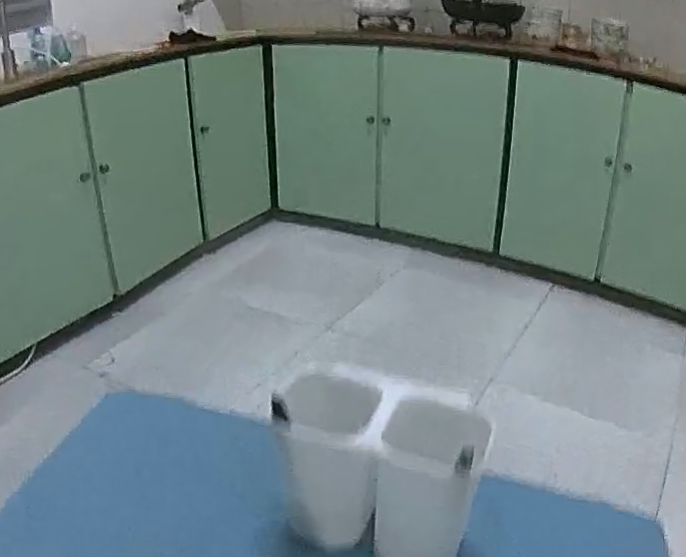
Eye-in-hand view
pixel of the white two-compartment holder: (382, 480)
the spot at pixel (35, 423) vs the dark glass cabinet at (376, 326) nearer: Not in the image.
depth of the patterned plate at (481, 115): Can't see any patterned plate.
the spot at pixel (356, 352) distance from viewpoint: 5.4 feet.
